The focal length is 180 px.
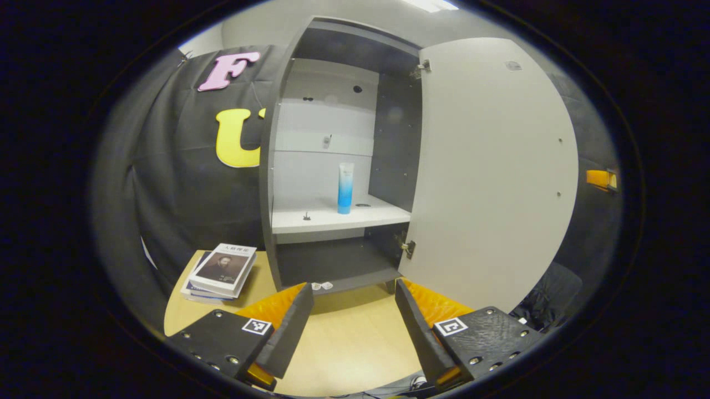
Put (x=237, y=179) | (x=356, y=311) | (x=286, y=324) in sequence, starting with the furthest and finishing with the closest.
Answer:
(x=237, y=179), (x=356, y=311), (x=286, y=324)

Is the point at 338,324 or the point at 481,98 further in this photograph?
the point at 338,324

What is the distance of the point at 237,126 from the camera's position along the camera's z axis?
22.92 inches

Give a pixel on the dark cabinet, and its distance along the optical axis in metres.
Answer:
(269, 183), 0.298 metres

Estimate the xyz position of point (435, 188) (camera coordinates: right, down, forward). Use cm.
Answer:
(19.0, -3.5, 37.9)

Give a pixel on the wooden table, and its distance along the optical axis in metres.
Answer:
(349, 332), 0.369 metres

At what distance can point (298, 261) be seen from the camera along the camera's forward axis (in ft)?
1.66

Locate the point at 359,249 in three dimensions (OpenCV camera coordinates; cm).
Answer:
(2.4, 19.6, 61.9)

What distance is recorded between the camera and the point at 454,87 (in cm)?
27.5

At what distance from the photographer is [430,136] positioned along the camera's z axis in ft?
1.24

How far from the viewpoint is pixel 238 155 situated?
0.61 meters

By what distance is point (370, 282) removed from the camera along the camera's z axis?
0.44 meters

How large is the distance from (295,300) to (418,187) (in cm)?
40.3

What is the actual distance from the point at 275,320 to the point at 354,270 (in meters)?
0.45

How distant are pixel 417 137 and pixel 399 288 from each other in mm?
437

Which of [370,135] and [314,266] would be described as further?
[370,135]

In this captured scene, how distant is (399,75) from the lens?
0.46 metres

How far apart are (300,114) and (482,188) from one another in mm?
582

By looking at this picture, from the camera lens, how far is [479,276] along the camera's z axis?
0.26 meters
